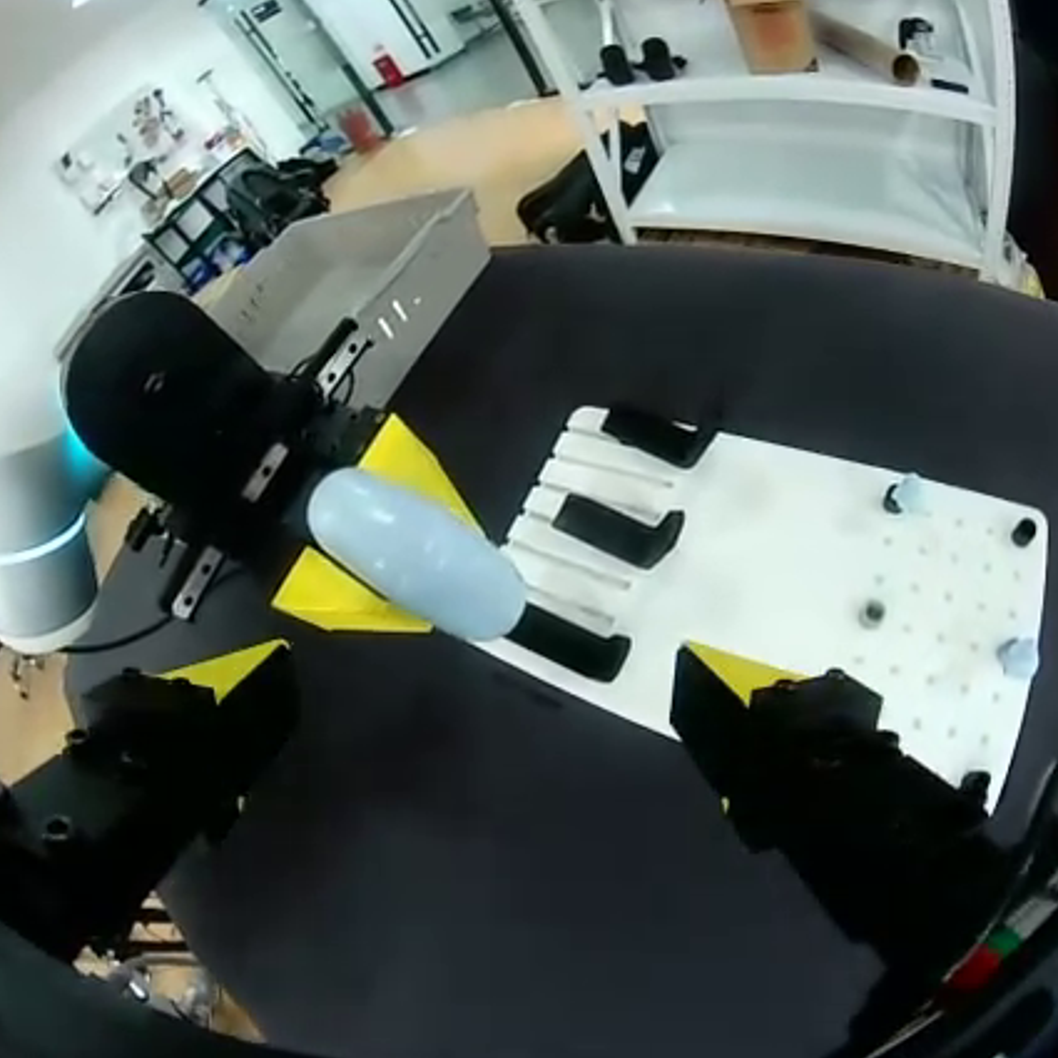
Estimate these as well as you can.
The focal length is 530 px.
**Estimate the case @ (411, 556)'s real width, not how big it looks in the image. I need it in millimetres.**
The breadth of the case @ (411, 556) is about 24 mm.

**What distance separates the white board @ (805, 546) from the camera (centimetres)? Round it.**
The depth of the white board @ (805, 546) is 22 cm.

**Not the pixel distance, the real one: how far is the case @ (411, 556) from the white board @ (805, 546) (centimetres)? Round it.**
A string stretched from the case @ (411, 556) to the white board @ (805, 546) would measure 20 cm.

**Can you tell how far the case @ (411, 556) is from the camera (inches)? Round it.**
The distance between the lens and the case @ (411, 556) is 4 in.

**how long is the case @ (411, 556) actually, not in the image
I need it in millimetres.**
The maximum extent of the case @ (411, 556) is roughly 57 mm.

